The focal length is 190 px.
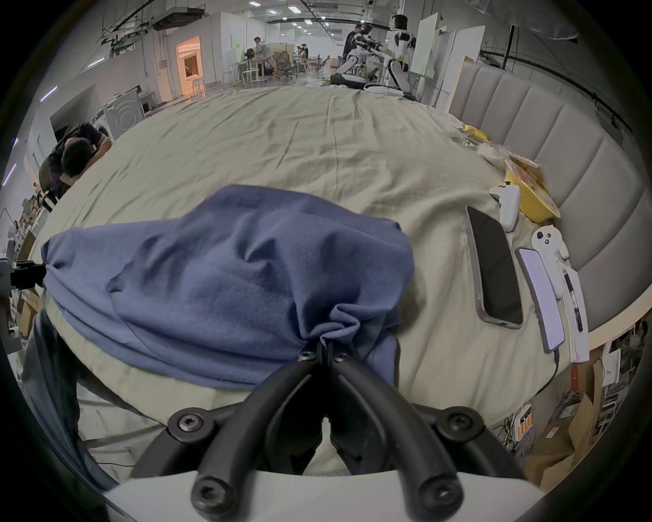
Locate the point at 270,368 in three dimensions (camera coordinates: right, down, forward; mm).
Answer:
(-36, 68, 108)

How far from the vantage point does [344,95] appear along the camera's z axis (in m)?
0.458

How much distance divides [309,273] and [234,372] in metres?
0.083

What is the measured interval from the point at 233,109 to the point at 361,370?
0.561m

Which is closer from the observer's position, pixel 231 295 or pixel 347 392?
pixel 347 392

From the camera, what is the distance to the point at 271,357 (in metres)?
0.107

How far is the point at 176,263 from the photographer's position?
0.406ft

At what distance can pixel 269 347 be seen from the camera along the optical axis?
10.5cm

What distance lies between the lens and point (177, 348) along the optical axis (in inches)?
3.99

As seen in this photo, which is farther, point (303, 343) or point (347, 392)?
point (303, 343)

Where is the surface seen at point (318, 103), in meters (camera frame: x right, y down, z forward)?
(-0.020, -0.393, 0.375)

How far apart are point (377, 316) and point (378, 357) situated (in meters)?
0.028

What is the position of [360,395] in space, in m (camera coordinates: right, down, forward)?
(0.013, 0.050, 0.060)

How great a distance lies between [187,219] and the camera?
13.7cm

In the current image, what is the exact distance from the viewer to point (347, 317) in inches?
4.21

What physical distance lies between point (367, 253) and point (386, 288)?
0.085 ft

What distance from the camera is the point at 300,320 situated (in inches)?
4.17

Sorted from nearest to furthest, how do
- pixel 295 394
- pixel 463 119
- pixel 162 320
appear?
pixel 295 394 < pixel 162 320 < pixel 463 119

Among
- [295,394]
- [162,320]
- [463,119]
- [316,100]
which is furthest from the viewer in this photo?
[463,119]

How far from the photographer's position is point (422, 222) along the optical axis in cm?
18.8

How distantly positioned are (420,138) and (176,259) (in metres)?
0.439

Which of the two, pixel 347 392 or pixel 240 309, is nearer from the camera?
pixel 347 392

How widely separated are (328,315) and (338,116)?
0.384 metres
